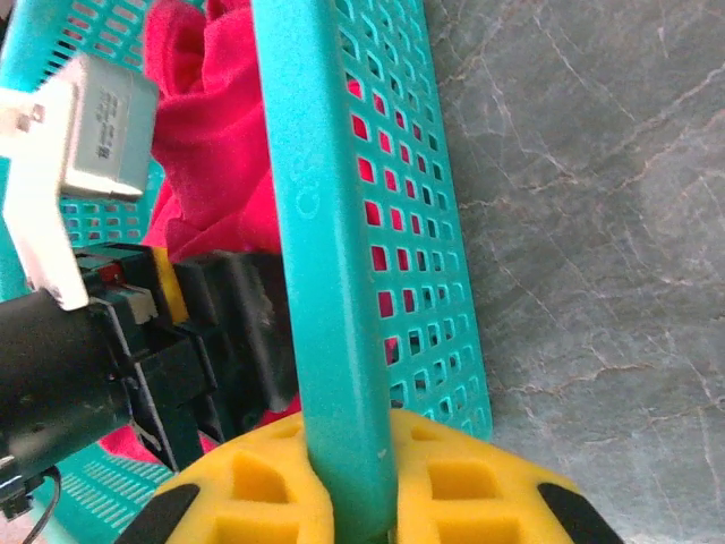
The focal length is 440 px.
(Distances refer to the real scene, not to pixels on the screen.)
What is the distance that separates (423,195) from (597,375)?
0.080 meters

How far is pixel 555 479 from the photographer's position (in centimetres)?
6.5

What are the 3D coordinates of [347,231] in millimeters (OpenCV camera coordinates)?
(-3, -6, 69)

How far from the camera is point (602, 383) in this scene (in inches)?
5.52

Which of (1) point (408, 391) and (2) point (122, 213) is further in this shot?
(2) point (122, 213)

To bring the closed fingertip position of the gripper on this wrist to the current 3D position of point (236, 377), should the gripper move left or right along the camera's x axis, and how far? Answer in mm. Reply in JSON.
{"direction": "left", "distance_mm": 40}

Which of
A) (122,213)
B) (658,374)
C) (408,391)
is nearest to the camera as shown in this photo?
(408,391)

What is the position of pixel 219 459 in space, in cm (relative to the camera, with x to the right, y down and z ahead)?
(-2.4, 3.1, 7.1)

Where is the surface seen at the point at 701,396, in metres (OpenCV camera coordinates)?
(0.094, 0.036, 0.123)

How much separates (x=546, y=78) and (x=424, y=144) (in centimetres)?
4.7

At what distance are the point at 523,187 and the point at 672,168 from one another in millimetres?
44

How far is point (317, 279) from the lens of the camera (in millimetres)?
71

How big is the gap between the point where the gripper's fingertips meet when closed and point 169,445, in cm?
6.2

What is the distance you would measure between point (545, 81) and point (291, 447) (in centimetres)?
13.8

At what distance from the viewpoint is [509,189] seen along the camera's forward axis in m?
0.158

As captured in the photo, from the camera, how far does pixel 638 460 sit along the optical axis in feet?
0.440

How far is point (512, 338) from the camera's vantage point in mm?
160

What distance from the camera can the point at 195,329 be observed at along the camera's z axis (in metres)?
0.129

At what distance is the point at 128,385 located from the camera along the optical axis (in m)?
0.126

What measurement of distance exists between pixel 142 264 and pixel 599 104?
156mm

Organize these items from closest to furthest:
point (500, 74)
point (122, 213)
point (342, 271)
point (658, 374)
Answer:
point (342, 271)
point (658, 374)
point (500, 74)
point (122, 213)

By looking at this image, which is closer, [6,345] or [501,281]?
[6,345]

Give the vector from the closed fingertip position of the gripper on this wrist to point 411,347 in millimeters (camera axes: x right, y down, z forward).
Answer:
(11, -14, 23)

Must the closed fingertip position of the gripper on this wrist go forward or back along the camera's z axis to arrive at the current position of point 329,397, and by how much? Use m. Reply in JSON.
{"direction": "back", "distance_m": 0.023}

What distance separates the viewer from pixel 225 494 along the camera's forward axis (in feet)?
0.208

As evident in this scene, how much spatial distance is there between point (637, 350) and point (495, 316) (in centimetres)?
4.7

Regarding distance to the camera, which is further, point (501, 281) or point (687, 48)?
point (501, 281)
